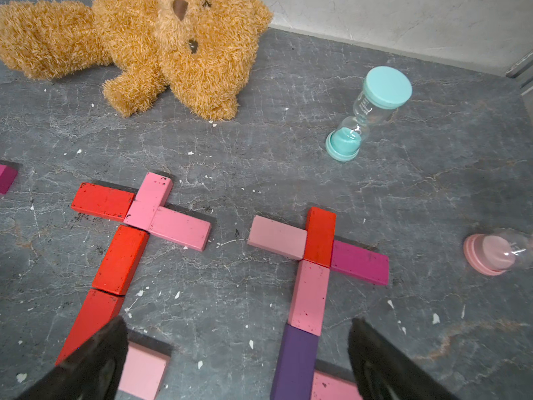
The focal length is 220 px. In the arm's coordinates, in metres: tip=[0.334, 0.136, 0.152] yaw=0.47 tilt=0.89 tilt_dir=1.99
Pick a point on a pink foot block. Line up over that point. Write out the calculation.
Pink foot block: at (273, 236)
Where the gripper would land: (233, 317)
Offset right in the picture ≈ 0.042 m
Offset up in the picture ≈ 0.073 m
Picture right, in the arm's axes = (cos(yaw), sin(yaw)) = (cos(0.47), sin(0.47)) = (0.892, 0.453)
Picture up, in the arm's axes = (-sin(yaw), cos(yaw)) = (-0.453, 0.892)
Move = offset right × picture right + offset up × picture up = 0.042 × (0.892, 0.453) + 0.073 × (-0.453, 0.892) = (0.004, 0.084) m
New position = tip + move = (0.334, 0.136) + (0.004, 0.084) = (0.338, 0.220) m
Length of the move = √(0.004² + 0.084²) = 0.084 m
Lined up before the move (within 0.02 m)? 0.084 ≥ 0.02, so no
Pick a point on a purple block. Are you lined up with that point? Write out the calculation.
Purple block: at (298, 350)
Where the gripper would land: (233, 317)
Offset right in the picture ≈ 0.060 m
Offset up in the picture ≈ -0.025 m
Picture right, in the arm's axes = (cos(yaw), sin(yaw)) = (cos(0.47), sin(0.47)) = (0.892, 0.453)
Picture up, in the arm's axes = (-sin(yaw), cos(yaw)) = (-0.453, 0.892)
Move = offset right × picture right + offset up × picture up = 0.060 × (0.892, 0.453) + (-0.025) × (-0.453, 0.892) = (0.065, 0.005) m
New position = tip + move = (0.334, 0.136) + (0.065, 0.005) = (0.399, 0.141) m
Length of the move = √(0.065² + 0.005²) = 0.065 m
Lined up (within 0.02 m)? 0.065 ≥ 0.02, so no
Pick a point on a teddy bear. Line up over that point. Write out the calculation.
Teddy bear: at (183, 45)
Where the gripper would land: (233, 317)
Offset right in the picture ≈ -0.062 m
Offset up in the picture ≈ 0.247 m
Picture right, in the arm's axes = (cos(yaw), sin(yaw)) = (cos(0.47), sin(0.47)) = (0.892, 0.453)
Picture up, in the arm's axes = (-sin(yaw), cos(yaw)) = (-0.453, 0.892)
Move = offset right × picture right + offset up × picture up = -0.062 × (0.892, 0.453) + 0.247 × (-0.453, 0.892) = (-0.167, 0.192) m
New position = tip + move = (0.334, 0.136) + (-0.167, 0.192) = (0.167, 0.328) m
Length of the move = √((-0.167)² + 0.192²) = 0.254 m
Lined up before the move (within 0.02 m)? 0.254 ≥ 0.02, so no
